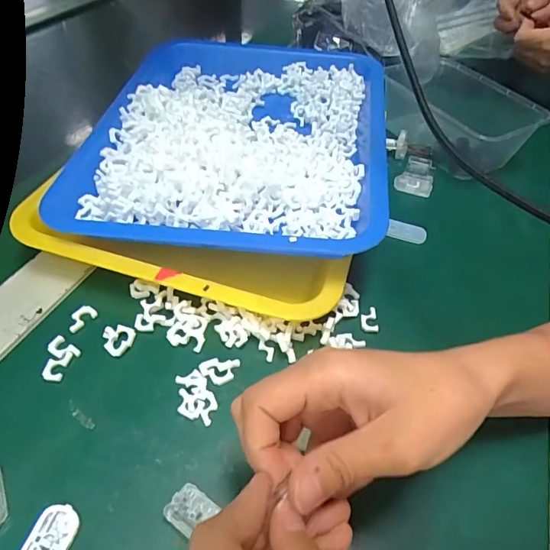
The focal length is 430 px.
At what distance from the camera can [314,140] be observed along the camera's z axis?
0.41 meters

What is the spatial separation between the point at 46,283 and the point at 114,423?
5.27 inches

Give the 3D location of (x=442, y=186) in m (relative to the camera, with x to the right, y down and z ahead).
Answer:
(0.171, -0.091, 0.440)

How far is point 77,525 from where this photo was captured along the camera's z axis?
227mm

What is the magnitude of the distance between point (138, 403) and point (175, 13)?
1.18 metres

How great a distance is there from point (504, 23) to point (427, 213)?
1.143ft

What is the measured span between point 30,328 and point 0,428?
0.245ft

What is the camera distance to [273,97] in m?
0.49

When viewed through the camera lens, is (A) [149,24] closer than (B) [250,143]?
No

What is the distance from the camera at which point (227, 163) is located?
352 millimetres

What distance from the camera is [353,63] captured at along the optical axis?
1.610 feet

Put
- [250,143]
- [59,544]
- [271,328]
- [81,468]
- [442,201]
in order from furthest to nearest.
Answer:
1. [442,201]
2. [250,143]
3. [271,328]
4. [81,468]
5. [59,544]

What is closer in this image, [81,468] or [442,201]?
[81,468]

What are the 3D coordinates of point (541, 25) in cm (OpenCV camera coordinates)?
(32.8, -30.7, 53.1)

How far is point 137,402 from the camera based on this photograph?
10.87 inches

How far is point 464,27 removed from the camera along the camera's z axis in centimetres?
72.6

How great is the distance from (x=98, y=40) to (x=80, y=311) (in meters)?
1.03

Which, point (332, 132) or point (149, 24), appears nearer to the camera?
point (332, 132)

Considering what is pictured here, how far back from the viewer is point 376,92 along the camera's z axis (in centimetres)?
46.3

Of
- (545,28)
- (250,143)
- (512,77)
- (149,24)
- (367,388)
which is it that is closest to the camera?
(367,388)

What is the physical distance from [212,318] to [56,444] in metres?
0.12

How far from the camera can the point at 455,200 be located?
1.416 ft

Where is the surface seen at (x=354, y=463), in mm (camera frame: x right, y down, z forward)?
(33, 78, 178)
